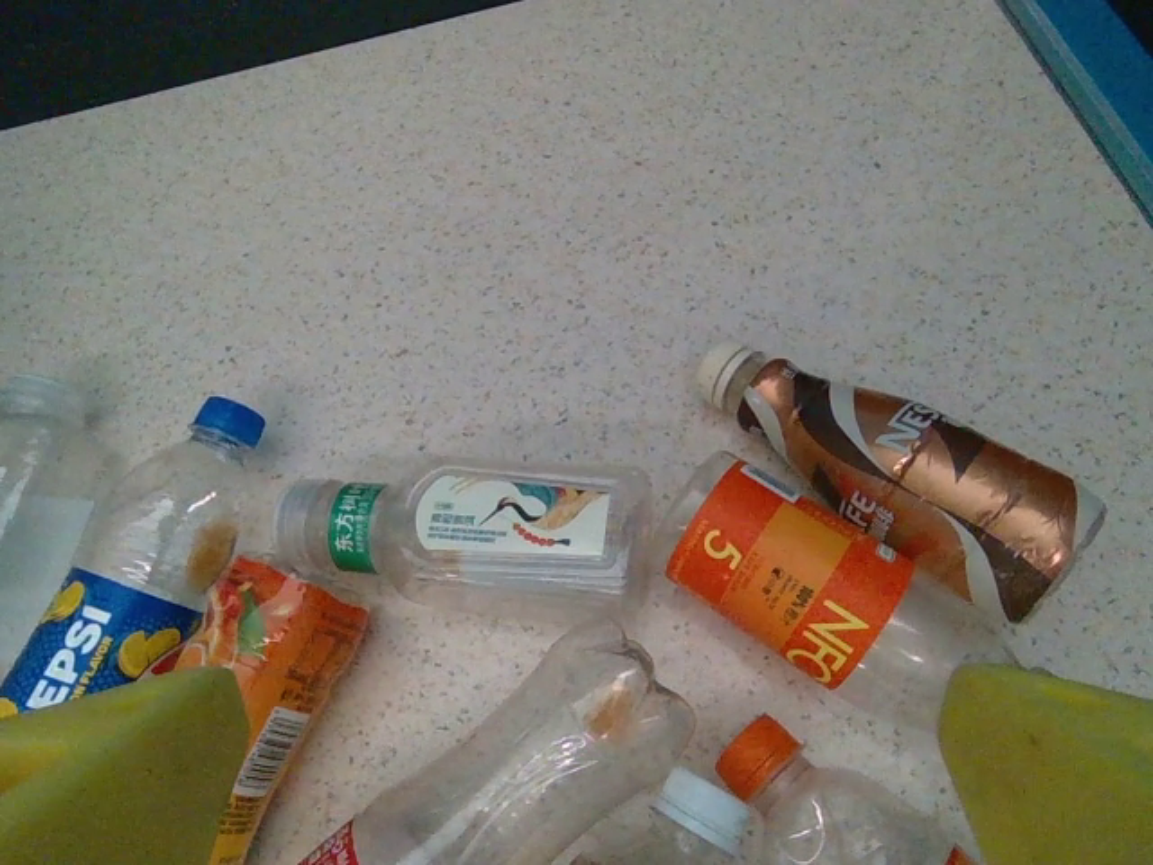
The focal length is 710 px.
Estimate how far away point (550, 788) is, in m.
0.24
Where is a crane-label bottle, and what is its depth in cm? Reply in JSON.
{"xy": [487, 527], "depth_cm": 27.4}
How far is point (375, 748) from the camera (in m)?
0.30
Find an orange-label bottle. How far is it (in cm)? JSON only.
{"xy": [793, 586], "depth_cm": 25.1}
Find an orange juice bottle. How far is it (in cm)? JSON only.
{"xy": [271, 694], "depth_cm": 26.7}
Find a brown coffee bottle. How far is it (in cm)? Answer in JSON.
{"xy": [901, 469], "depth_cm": 26.5}
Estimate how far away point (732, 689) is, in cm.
29.2
